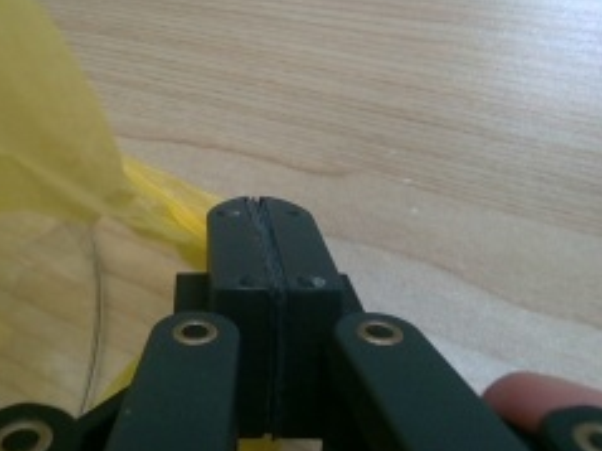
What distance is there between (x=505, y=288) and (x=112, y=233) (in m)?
0.077

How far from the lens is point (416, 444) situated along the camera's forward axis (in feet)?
0.179

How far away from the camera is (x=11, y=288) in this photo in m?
0.099

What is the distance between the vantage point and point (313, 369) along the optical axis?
7.8 centimetres

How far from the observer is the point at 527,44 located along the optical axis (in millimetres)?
145

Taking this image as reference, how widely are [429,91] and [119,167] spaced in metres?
0.077

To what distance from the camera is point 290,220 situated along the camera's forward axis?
0.095 m

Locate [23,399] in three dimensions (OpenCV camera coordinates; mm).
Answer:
(-51, 32, 95)

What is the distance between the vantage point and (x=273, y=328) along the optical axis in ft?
0.251

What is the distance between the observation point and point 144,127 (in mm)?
137

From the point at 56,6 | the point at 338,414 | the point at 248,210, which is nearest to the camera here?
the point at 338,414

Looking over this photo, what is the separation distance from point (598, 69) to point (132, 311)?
12.0cm

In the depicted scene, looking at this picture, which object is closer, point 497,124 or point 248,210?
point 248,210

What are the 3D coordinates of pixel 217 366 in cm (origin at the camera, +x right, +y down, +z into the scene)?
(-1.0, 1.6, 6.3)

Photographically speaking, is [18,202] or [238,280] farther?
[18,202]

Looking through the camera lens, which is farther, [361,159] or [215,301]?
[361,159]

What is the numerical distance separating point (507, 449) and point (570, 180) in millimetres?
85

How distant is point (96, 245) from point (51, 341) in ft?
0.082

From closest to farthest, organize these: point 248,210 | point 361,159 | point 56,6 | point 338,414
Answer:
point 338,414 → point 248,210 → point 361,159 → point 56,6

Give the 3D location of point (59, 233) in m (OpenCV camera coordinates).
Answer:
(-0.050, 0.002, 0.107)

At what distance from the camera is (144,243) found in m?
0.102

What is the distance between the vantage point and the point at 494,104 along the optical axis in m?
0.136

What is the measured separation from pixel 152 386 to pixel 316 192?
0.073 meters
